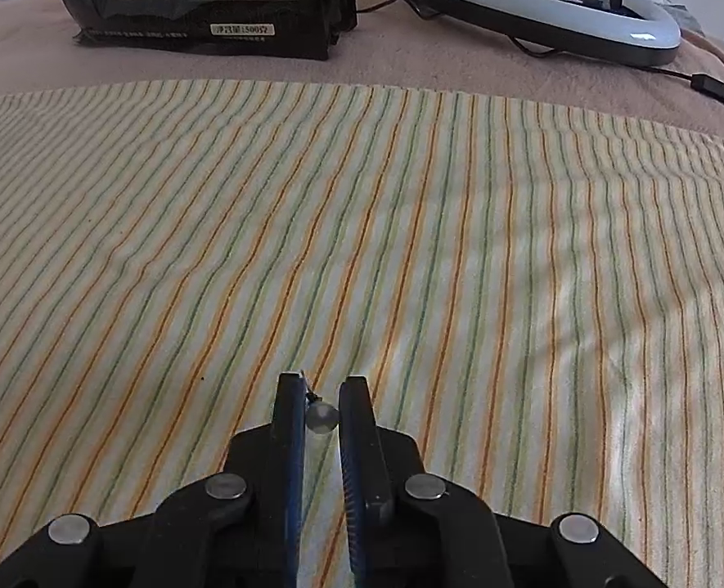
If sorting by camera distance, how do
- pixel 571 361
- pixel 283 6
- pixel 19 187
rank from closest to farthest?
1. pixel 571 361
2. pixel 19 187
3. pixel 283 6

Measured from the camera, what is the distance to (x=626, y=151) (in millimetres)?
232

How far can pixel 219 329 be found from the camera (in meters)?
0.163

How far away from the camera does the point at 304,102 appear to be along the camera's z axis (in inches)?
9.94

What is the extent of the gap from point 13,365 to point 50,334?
0.063 feet

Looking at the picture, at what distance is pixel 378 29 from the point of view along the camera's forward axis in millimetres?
327

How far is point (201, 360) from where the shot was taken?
15.6cm

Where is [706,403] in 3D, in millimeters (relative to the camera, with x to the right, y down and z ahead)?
(123, 41, 146)

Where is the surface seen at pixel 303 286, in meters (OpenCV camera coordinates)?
(-0.020, -0.002, 0.174)

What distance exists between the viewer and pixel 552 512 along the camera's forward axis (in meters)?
0.128

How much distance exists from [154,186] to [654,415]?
0.724ft

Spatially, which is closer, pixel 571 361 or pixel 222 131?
pixel 571 361

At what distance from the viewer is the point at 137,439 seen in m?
0.138

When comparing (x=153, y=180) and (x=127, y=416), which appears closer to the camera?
(x=127, y=416)

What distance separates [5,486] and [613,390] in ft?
0.650

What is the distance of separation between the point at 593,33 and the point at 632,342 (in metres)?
0.235

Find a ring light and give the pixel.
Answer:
(546,4)

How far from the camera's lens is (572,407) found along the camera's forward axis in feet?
0.483
